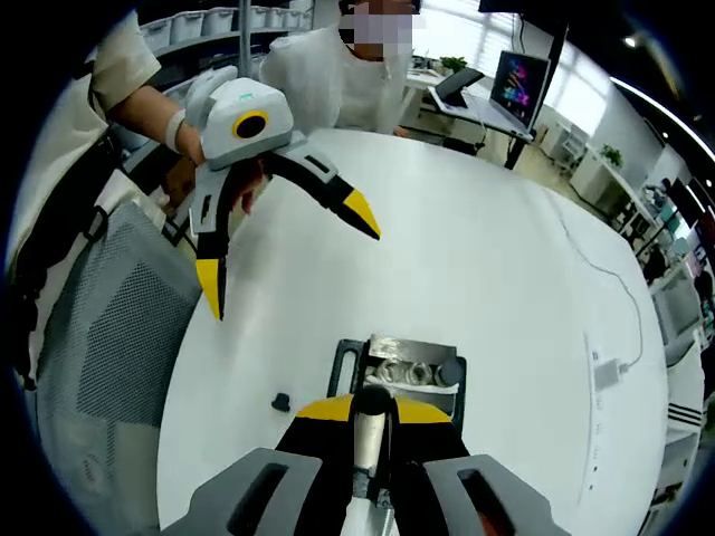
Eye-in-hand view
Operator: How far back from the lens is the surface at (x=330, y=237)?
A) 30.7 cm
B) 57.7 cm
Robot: A
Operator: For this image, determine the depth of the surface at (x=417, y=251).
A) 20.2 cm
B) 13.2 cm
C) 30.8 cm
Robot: C
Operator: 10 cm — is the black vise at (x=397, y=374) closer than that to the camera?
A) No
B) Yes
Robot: A
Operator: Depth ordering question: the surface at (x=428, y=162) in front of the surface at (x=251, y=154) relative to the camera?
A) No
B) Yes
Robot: A
